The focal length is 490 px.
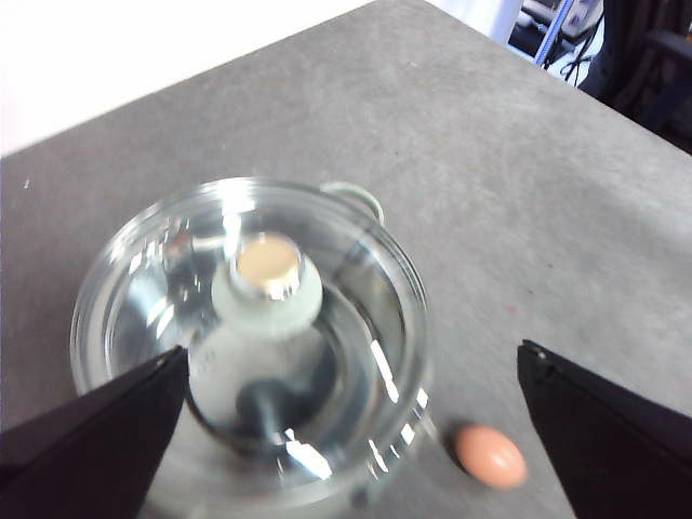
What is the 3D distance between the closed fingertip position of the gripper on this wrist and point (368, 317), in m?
0.30

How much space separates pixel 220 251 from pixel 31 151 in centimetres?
32.0

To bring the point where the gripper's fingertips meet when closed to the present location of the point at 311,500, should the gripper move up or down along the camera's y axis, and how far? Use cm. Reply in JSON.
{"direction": "down", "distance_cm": 11.1}

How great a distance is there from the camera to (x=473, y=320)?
525 mm

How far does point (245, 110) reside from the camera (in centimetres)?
66.4

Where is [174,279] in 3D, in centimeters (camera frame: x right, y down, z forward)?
(-14.3, 1.6, 39.4)

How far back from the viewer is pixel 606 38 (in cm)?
133.0

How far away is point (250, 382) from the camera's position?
1.350ft

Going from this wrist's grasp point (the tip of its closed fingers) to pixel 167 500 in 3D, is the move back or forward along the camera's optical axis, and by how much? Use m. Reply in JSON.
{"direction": "forward", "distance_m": 0.151}

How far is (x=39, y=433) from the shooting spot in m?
0.09

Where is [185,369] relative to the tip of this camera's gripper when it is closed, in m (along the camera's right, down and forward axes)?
(-0.044, 0.002, -0.004)

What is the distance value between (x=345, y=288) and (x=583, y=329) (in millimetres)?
282

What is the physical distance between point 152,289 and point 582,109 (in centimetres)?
70.6

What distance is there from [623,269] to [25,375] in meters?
0.64

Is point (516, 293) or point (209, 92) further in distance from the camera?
point (209, 92)

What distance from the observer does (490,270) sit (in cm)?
56.8

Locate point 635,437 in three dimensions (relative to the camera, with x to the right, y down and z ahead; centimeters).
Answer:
(4.9, 3.1, 8.7)

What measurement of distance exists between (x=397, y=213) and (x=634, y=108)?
44.33 inches

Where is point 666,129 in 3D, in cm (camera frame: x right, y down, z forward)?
(81.3, -34.1, 128.2)

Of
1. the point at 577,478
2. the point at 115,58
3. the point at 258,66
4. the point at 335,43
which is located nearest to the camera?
the point at 577,478

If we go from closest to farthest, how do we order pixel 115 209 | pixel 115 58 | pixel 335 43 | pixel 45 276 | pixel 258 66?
pixel 45 276
pixel 115 209
pixel 115 58
pixel 258 66
pixel 335 43

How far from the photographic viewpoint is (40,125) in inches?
22.49

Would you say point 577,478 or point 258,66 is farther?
point 258,66

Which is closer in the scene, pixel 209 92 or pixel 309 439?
pixel 309 439

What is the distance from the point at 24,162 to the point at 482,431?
0.56 meters

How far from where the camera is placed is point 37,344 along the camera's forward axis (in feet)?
1.45

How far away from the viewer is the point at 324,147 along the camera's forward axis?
2.119 feet
